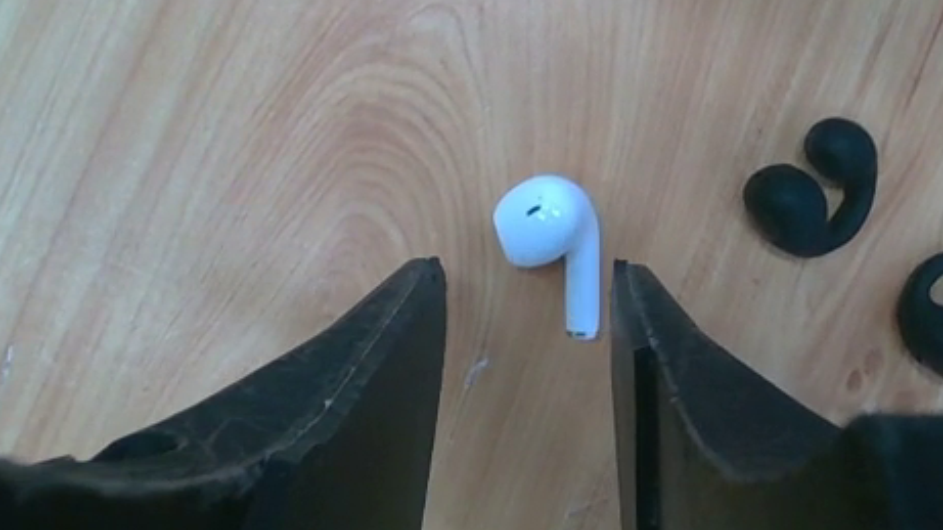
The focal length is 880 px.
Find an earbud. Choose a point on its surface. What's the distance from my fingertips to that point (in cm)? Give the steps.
Where the fingertips would meet: pixel (518, 289), depth: about 14.9 cm
Earbud: pixel (547, 219), depth: about 15.7 cm
Ahead = object depth - fingertip depth = 15.7 - 14.9 = 0.8 cm
Right of the fingertips: about 0.5 cm
Down from the fingertips: about -1.1 cm
Straight-line distance = sqrt(ahead^2 + right^2 + down^2) = sqrt(0.8^2 + 0.5^2 + (-1.1)^2) = 1.4 cm
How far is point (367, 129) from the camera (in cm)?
16.4
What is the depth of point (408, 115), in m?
0.16
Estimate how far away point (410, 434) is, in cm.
11.5
